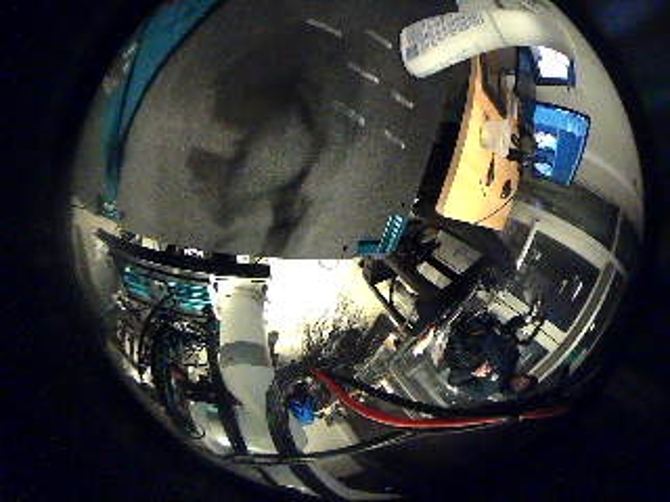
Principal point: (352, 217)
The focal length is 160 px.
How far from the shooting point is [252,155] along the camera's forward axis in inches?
5.87

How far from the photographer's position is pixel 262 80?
0.402 feet

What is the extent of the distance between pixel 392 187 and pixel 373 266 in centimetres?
104.3

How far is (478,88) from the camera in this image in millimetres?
299

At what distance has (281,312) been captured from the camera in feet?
3.980

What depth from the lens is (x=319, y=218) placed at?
0.702 feet

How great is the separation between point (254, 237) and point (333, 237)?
113 mm

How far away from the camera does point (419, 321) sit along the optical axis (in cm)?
54.4

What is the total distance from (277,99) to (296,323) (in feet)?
5.966

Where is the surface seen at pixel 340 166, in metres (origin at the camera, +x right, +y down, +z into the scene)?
(-0.021, -0.059, 0.202)

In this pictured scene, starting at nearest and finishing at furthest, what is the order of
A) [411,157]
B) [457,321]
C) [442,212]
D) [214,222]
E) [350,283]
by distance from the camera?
[214,222]
[411,157]
[442,212]
[457,321]
[350,283]

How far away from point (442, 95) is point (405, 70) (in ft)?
0.340

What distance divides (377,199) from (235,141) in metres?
0.209

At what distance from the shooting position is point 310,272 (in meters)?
1.220

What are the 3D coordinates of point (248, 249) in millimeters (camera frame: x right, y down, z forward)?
(-143, 51, 181)

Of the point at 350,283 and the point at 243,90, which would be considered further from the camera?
the point at 350,283

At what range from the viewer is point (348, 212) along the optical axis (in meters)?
0.233

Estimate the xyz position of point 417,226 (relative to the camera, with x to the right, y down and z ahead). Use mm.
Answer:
(542, 136, 1332)

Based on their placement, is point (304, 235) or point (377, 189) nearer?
point (304, 235)

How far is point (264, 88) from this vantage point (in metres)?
0.128

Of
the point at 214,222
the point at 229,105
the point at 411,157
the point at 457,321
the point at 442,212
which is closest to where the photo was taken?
the point at 229,105

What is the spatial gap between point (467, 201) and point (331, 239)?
1.506 feet

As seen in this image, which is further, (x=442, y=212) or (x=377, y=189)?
(x=442, y=212)
